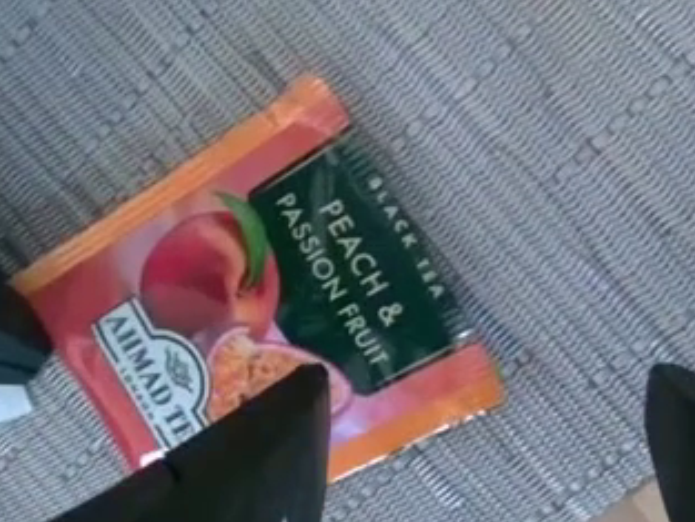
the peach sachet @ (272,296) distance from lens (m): 0.13
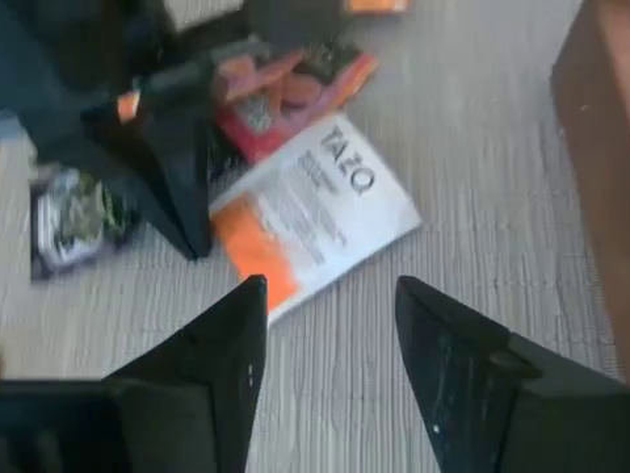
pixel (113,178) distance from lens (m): 0.17
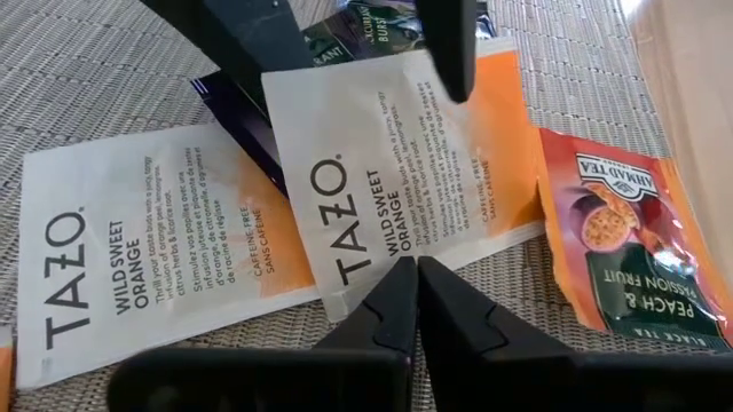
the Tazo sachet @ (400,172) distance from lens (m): 0.09
